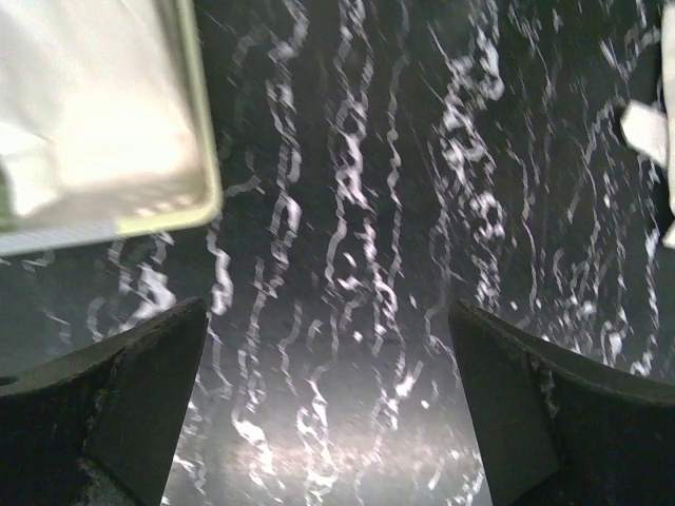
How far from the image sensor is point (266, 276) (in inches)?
13.86

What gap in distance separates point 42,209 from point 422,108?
311mm

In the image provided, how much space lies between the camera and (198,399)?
1.123ft

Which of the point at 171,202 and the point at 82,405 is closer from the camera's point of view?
the point at 82,405

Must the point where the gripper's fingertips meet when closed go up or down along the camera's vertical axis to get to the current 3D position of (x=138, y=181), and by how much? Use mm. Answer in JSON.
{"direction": "up", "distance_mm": 72}

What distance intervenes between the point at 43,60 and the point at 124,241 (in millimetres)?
137

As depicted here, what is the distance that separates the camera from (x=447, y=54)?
0.381m

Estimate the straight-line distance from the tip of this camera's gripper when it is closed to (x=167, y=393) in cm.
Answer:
6.0

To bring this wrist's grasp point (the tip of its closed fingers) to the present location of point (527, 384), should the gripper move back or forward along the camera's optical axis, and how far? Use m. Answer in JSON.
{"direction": "back", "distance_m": 0.059}

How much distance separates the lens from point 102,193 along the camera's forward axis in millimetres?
284

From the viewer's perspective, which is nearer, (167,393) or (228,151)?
(167,393)

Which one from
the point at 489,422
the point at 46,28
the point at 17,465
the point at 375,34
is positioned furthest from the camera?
the point at 375,34

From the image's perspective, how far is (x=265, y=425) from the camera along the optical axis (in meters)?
0.352

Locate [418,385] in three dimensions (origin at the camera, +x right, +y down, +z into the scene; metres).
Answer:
(0.081, 0.117, 0.377)

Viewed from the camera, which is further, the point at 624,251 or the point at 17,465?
the point at 624,251

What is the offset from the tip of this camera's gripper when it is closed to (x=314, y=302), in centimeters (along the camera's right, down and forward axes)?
(-1.2, 2.1, 21.0)

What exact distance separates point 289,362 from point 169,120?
214 millimetres

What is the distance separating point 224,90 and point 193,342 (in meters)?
0.272

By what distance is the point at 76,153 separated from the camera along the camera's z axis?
284 mm

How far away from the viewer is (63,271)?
1.062ft

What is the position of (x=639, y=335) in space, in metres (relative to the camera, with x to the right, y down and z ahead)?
(0.319, 0.081, 0.420)

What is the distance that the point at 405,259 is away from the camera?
14.73 inches

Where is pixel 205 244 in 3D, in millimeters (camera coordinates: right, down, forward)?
(-103, -11, 343)

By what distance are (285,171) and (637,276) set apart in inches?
14.62

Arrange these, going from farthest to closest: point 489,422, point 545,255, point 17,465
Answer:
point 545,255
point 489,422
point 17,465

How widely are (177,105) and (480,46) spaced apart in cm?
28.3

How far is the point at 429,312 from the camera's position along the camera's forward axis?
37.9 centimetres
